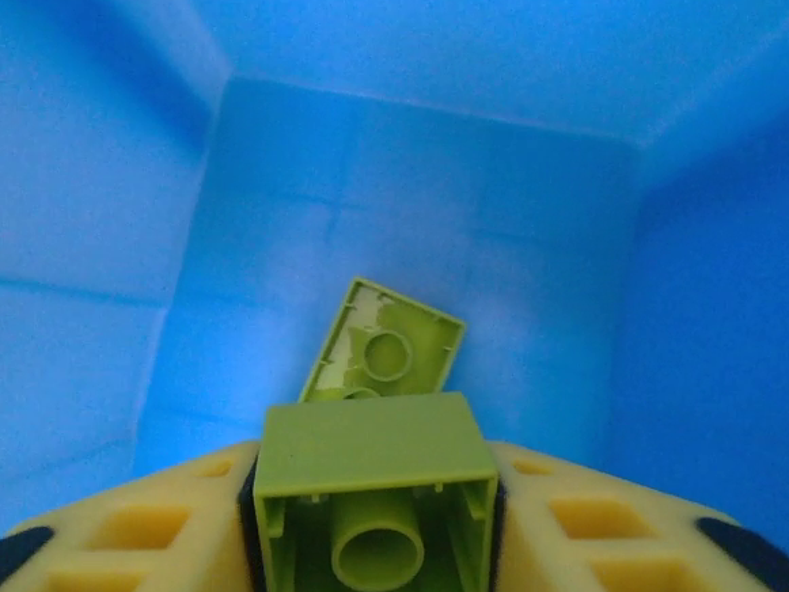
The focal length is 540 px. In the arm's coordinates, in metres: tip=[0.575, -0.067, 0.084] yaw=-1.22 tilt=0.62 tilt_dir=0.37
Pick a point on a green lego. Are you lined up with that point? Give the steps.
Green lego: at (375, 448)
Going straight down, the gripper lands at: (373, 468)
Gap right in the image ≈ 0.000 m
Gap up in the image ≈ 0.006 m
Image right, in the arm's axes = (cos(yaw), sin(yaw)) = (cos(-1.22), sin(-1.22)) = (0.344, -0.939)
Image up, in the arm's axes = (-sin(yaw), cos(yaw)) = (0.939, 0.344)
Move = gap right × image right + gap up × image up = 0.000 × (0.344, -0.939) + 0.006 × (0.939, 0.344) = (0.006, 0.002) m
Goal = tip + move = (0.575, -0.067) + (0.006, 0.002) = (0.581, -0.065) m
Distance to move = √(0.006² + 0.002²) = 0.006 m
Lined up (within 0.02 m)? 0.006 < 0.02, so yes
